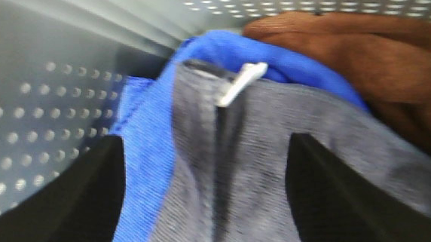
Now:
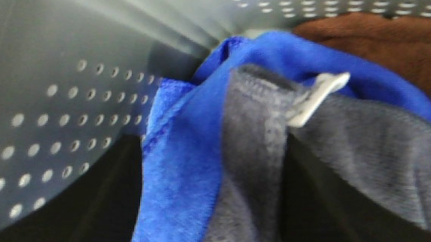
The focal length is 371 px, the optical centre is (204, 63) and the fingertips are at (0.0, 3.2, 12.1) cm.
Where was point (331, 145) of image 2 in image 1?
[261, 122]
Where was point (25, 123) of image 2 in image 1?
[3, 115]
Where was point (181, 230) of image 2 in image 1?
[142, 202]
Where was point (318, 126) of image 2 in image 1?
[251, 107]
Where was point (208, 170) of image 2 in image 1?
[163, 150]
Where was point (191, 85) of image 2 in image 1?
[151, 81]
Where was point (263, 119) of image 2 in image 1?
[197, 102]
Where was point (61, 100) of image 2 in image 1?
[34, 96]
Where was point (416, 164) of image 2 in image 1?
[332, 134]
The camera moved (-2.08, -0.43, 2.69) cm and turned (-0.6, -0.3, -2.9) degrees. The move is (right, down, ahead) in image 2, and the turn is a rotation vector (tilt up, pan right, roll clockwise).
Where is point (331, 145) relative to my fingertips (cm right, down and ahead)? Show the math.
Same point in image 1: (261, 122)
Lens distortion: small
Corrected for the turn = (261, 122) rotated by (0.6, 0.3, 2.9) degrees = (260, 121)
Shift in x = 260 - 331 = -71 px
Pixels from centre = 260 - 204 = 56 px
Depth = (focal length · move right - pixels from centre · move ahead) / shift = (371 · (-2.08) - 56 · 2.69) / (-71) = (-771.68 - 150.64) / (-71) = -922.32 / (-71) = 13.0 cm
Right of the camera = (x - centre x) · depth / focal length = (331 - 204) · 13.0 / 371 = 4.5 cm
Down from the camera = (y - centre y) · depth / focal length = (145 - 63) · 13.0 / 371 = 2.9 cm
From the fingertips = (right, down, depth) - fingertips = (4.5, 2.9, 13.0) - (0.0, 3.2, 12.1) = (4.5, -0.3, 0.9) cm
Between the fingers? maybe
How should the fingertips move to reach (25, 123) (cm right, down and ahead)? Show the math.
Same point in image 1: (3, 115)
Lens distortion: small
Corrected for the turn = (3, 115) rotated by (0.6, 0.3, 2.9) degrees = (3, 101)
Shift in x = 3 - 25 = -22 px
Pixels from centre = 3 - 204 = -201 px
Depth = (focal length · move right - pixels from centre · move ahead) / shift = (371 · (-2.08) - (-201) · 2.69) / (-22) = (-771.68 - (-540.69)) / (-22) = -230.99 / (-22) = 10.5 cm
Right of the camera = (x - centre x) · depth / focal length = (25 - 204) · 10.5 / 371 = -5.1 cm
Down from the camera = (y - centre y) · depth / focal length = (123 - 63) · 10.5 / 371 = 1.7 cm
From the fingertips = (right, down, depth) - fingertips = (-5.1, 1.7, 10.5) - (0.0, 3.2, 12.1) = (-5.1, -1.5, -1.6) cm
Between the fingers? no
